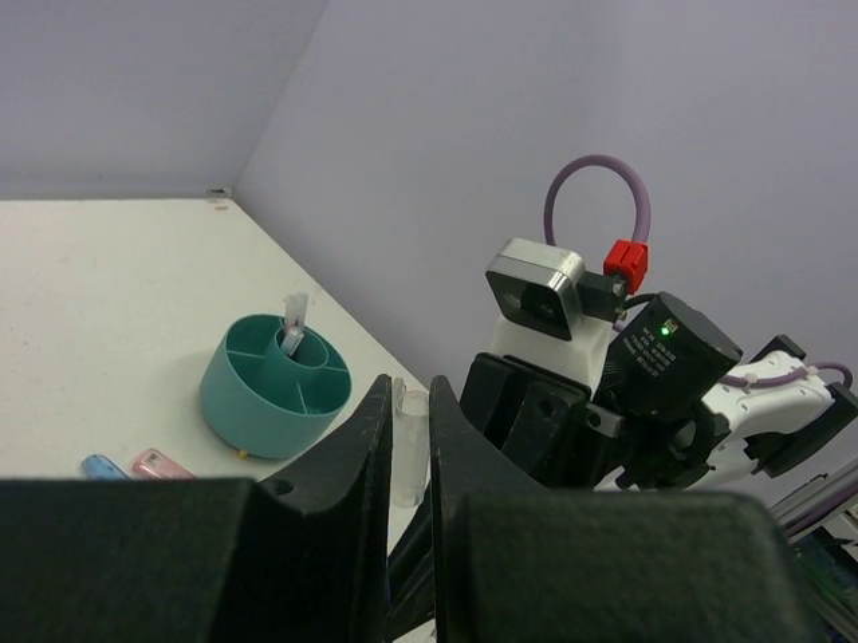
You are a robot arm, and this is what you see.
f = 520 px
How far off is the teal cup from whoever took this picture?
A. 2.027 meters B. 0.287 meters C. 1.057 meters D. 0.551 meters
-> D. 0.551 meters
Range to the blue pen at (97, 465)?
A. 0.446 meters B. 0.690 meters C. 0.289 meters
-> A. 0.446 meters
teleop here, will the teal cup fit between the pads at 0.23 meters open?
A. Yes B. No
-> A. Yes
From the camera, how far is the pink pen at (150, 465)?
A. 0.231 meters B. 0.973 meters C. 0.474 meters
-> C. 0.474 meters
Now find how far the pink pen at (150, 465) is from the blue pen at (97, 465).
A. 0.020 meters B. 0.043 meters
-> B. 0.043 meters
